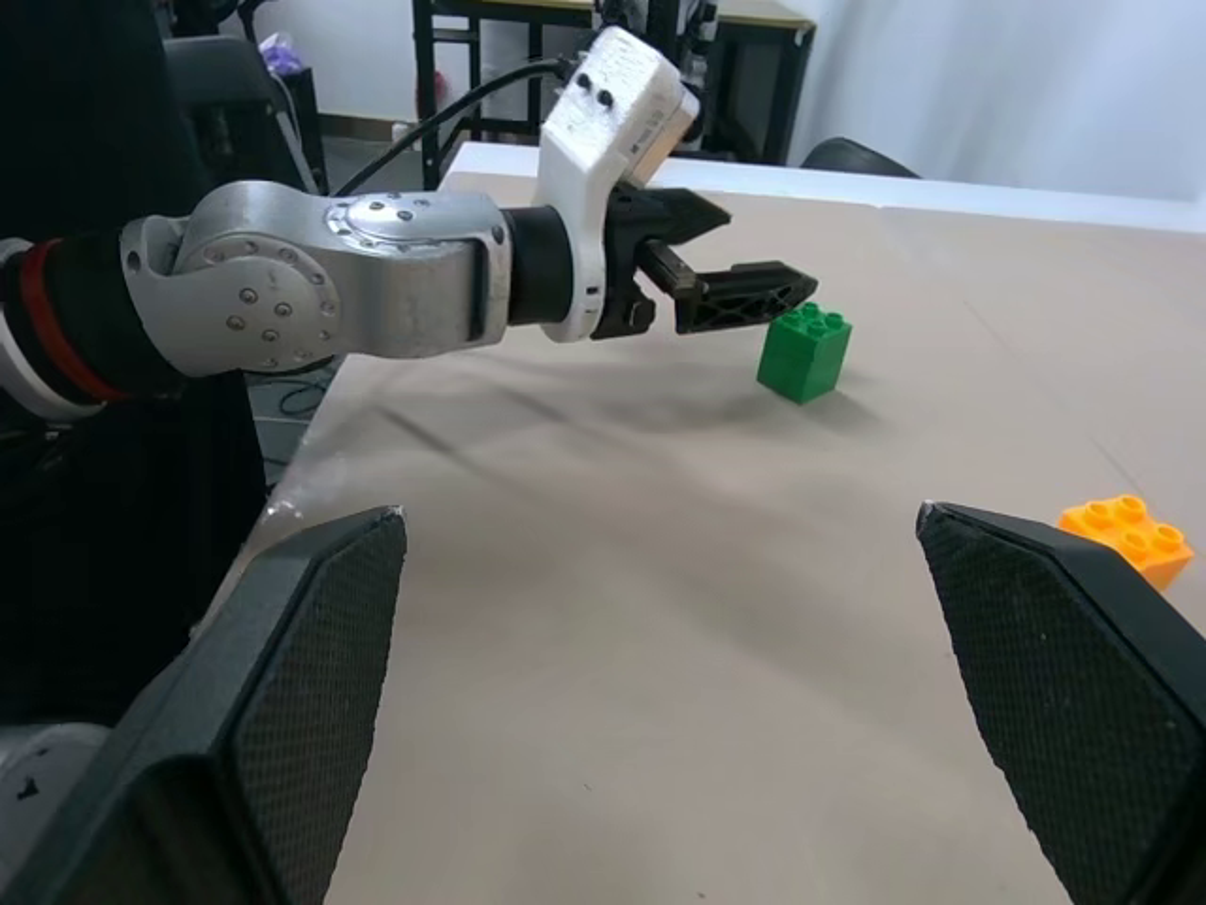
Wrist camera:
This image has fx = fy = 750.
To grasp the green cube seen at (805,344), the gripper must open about 3.9 centimeters.
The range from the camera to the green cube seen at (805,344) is 36.2 centimeters.
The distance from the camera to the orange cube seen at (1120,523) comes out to 28.2 centimeters.
